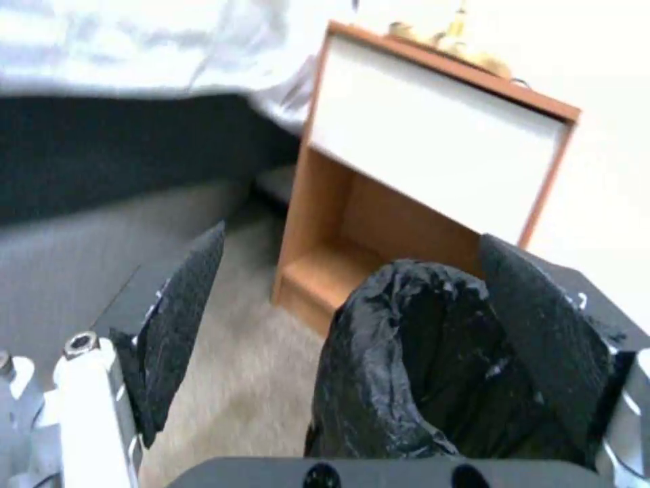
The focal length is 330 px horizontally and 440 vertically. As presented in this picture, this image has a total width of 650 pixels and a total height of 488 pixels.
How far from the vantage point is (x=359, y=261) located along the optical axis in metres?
0.823

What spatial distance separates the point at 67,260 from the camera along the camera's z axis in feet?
1.223

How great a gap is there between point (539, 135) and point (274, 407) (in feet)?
1.562

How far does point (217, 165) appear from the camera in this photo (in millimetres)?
566

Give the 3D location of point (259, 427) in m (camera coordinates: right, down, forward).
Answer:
(-0.093, 0.201, 0.480)

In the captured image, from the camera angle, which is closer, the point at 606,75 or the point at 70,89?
the point at 70,89

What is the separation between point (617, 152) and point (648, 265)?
18.8 cm

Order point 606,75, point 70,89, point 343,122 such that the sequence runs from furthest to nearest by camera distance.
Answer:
1. point 606,75
2. point 343,122
3. point 70,89

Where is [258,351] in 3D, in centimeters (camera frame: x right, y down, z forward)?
(-11.7, 14.5, 59.1)

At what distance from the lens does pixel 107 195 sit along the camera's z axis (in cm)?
39.4

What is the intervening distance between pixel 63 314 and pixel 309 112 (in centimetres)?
41.2

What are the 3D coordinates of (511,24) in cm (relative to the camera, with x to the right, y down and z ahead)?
(39.6, -34.6, 69.0)

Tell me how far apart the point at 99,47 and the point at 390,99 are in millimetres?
376

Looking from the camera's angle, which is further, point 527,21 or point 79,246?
point 527,21

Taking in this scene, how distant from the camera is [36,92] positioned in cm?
29.0

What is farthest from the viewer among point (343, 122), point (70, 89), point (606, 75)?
point (606, 75)

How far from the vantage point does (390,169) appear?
53.7cm

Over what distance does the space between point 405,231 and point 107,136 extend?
66.4 centimetres

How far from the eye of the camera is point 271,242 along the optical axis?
868 mm

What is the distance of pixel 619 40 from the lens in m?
0.621

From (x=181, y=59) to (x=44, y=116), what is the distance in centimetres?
13.4

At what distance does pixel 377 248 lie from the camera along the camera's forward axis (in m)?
0.894

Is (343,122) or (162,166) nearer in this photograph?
(162,166)
